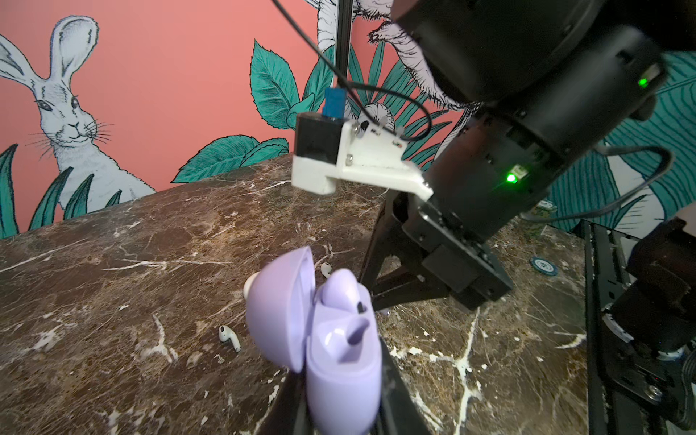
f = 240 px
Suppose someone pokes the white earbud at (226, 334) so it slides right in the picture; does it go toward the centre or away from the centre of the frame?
Toward the centre
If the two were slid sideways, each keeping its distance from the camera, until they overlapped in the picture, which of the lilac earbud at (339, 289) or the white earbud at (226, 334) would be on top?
The lilac earbud
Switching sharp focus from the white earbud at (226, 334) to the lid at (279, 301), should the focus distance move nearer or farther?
Nearer
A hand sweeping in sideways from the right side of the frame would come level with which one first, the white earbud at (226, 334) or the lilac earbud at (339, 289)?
The lilac earbud
